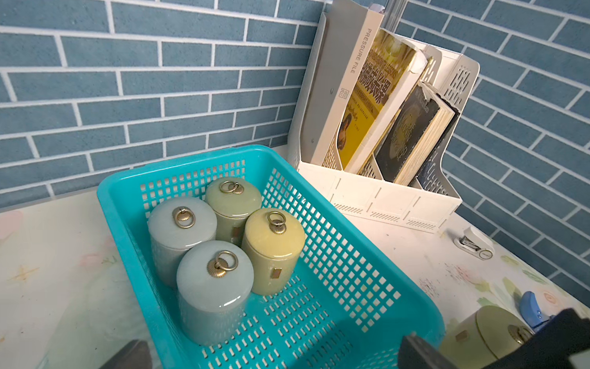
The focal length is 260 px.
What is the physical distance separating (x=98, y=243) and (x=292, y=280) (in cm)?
28.6

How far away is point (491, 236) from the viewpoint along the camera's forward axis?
689 mm

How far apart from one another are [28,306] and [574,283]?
3.160ft

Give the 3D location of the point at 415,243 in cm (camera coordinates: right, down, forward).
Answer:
(24.0, 11.3, 54.9)

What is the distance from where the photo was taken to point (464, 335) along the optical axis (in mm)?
344

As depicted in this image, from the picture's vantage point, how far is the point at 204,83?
47.4 cm

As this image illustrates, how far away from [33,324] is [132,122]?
0.293 m

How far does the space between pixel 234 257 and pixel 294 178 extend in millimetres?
162

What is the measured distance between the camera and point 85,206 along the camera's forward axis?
0.385 m

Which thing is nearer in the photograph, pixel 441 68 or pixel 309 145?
pixel 309 145

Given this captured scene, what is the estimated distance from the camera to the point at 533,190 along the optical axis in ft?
2.020

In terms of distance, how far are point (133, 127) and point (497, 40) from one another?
74.2cm

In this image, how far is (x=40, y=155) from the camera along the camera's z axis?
364mm

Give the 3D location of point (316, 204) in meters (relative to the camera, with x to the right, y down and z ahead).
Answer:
(0.028, 0.028, 0.377)

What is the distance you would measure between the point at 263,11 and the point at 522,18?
509mm

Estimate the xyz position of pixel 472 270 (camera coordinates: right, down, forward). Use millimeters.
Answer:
(347, 159, 542)

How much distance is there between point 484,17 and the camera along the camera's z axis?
0.599 m

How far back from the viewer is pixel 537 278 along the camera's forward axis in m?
0.586

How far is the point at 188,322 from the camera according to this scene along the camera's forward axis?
269 millimetres

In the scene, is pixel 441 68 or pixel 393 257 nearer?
pixel 393 257

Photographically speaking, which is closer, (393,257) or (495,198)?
(393,257)

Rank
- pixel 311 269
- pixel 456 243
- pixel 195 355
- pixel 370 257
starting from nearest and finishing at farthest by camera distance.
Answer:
pixel 195 355 < pixel 370 257 < pixel 311 269 < pixel 456 243

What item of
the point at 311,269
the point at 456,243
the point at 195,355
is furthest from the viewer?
the point at 456,243
